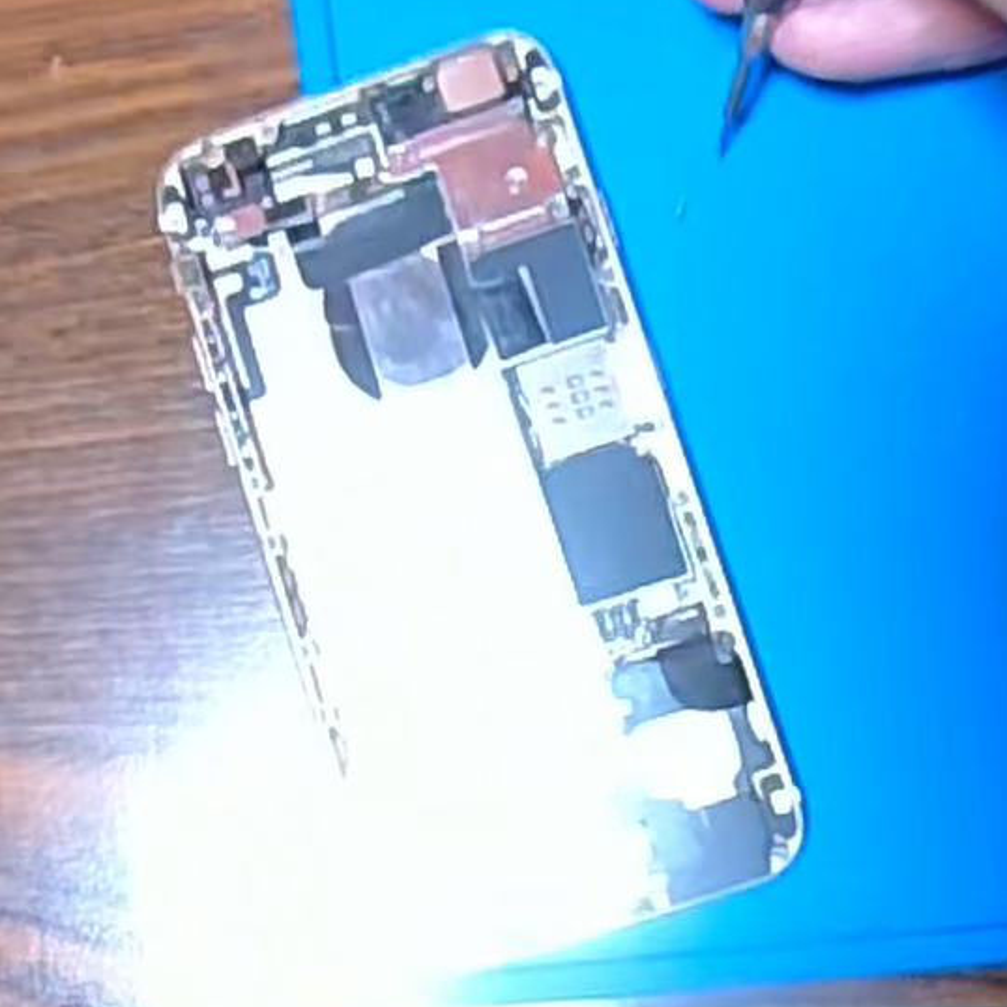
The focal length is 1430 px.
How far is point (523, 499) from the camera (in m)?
0.22
